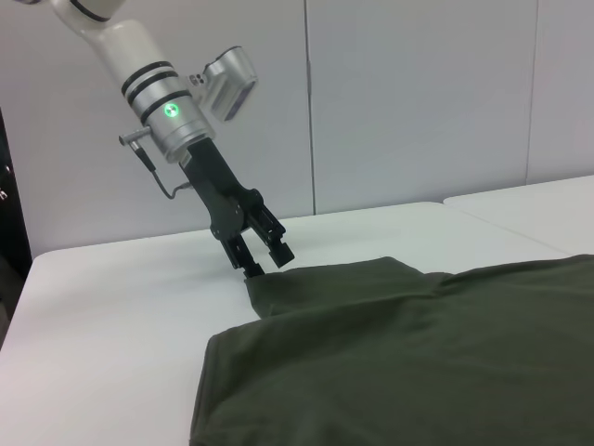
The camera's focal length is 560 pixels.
### Distance of the spot at pixel (574, 130) from the lens? I need it in centimeters. No need to be exact.
~101 cm

### Say which is more distant from the camera: the spot at pixel (34, 23) or the spot at pixel (465, 367).
The spot at pixel (34, 23)

### How much more depth does the spot at pixel (393, 203) have than the spot at pixel (90, 327)? I need it in centimeters. No need to be exact.
~39 cm

